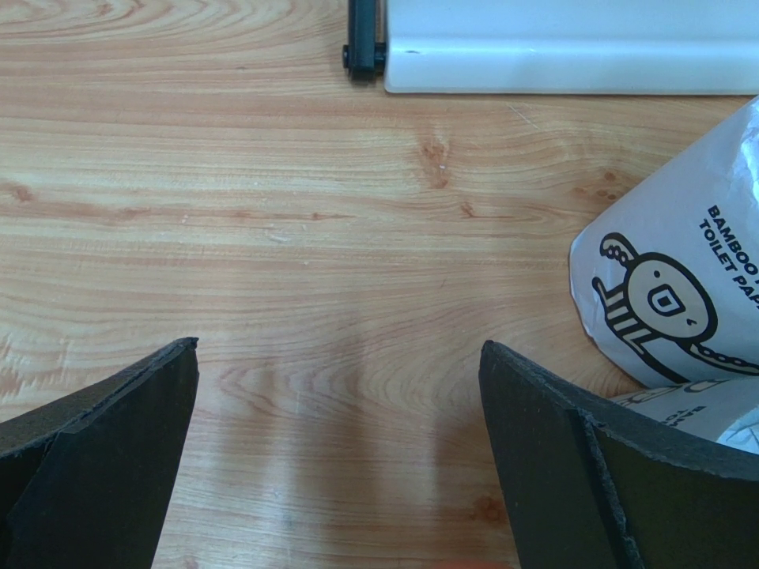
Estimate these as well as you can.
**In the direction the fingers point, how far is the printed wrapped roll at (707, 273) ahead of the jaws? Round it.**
Roughly 1 inch.

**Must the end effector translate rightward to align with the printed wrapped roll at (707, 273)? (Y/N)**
Y

